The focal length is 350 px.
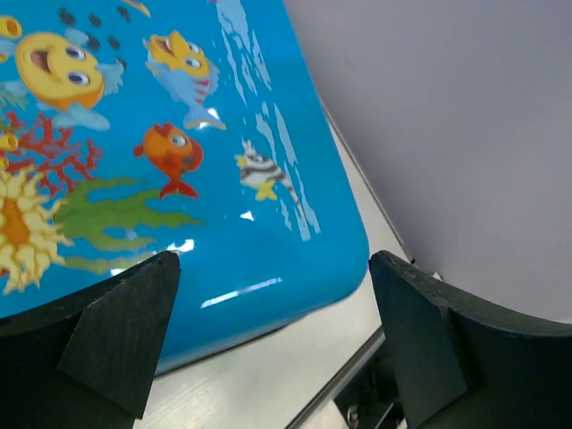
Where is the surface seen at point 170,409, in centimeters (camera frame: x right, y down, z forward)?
(-11.7, 19.7, 36.5)

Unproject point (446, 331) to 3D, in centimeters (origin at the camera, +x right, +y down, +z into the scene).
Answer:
(3.9, 2.5, 7.9)

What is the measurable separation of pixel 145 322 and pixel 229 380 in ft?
1.10

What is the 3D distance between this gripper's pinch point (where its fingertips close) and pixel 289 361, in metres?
0.36

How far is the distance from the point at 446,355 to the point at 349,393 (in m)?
0.47

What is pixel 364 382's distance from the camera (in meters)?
0.51

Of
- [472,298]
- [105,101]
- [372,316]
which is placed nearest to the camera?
[472,298]

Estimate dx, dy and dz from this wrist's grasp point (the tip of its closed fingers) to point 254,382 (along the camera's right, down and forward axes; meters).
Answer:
(-0.028, 0.182, 0.281)

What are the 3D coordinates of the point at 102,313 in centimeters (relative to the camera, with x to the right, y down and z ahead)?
(-4.7, 2.3, 9.0)

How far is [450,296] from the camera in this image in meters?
0.09

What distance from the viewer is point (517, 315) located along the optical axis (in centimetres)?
7.6

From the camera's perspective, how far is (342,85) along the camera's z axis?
71.7 centimetres

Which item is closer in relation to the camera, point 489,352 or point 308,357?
point 489,352

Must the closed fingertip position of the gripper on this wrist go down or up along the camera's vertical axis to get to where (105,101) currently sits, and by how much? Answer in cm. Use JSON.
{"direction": "up", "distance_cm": 8.7}

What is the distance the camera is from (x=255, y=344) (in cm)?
45.2

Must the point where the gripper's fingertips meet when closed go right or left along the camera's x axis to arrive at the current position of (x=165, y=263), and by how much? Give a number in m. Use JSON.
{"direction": "left", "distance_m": 0.039}

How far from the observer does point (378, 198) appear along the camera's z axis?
0.74m

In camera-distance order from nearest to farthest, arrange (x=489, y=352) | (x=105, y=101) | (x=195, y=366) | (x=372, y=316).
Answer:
(x=489, y=352) < (x=105, y=101) < (x=195, y=366) < (x=372, y=316)

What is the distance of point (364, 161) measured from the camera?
28.94 inches

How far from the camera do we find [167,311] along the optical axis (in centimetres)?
13.7

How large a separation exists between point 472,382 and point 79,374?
0.09 m

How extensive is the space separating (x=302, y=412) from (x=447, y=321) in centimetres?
43.7

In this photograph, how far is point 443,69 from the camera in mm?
582

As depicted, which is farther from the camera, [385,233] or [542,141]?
[385,233]

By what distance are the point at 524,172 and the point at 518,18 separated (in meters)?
0.23

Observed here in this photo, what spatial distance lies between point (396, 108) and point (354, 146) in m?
0.12

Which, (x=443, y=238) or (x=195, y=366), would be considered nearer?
(x=195, y=366)
